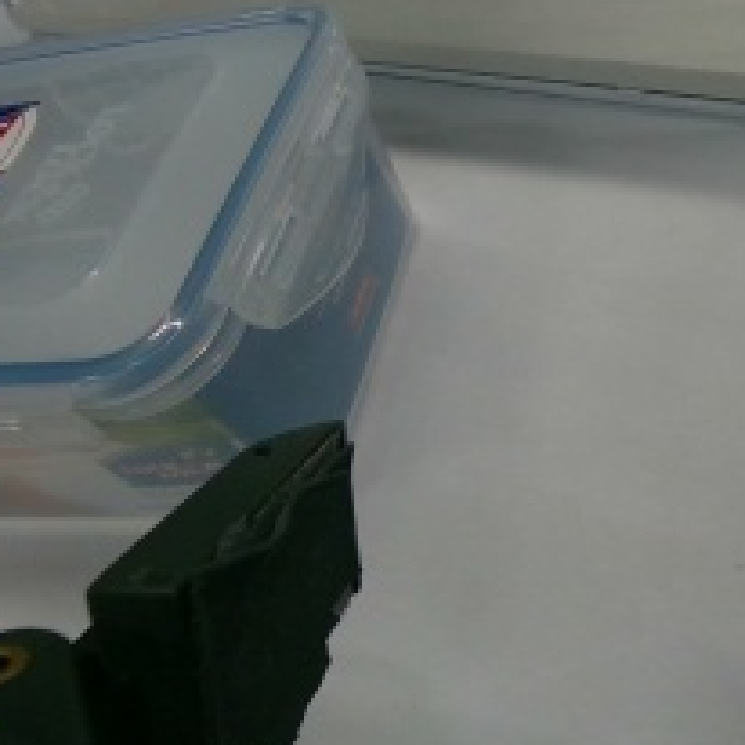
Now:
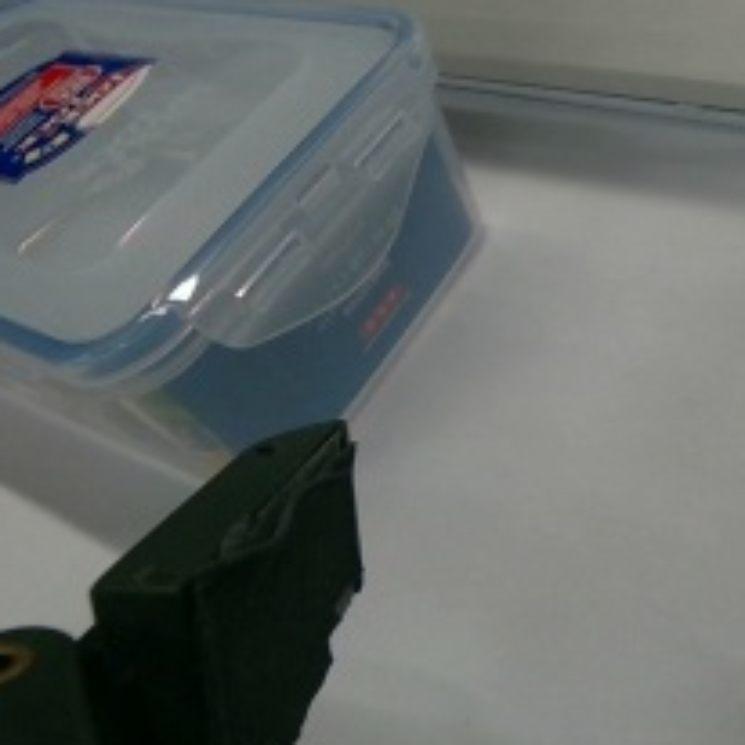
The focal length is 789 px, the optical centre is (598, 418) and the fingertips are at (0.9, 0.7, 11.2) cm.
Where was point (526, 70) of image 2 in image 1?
[457, 58]
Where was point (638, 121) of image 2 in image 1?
[578, 106]
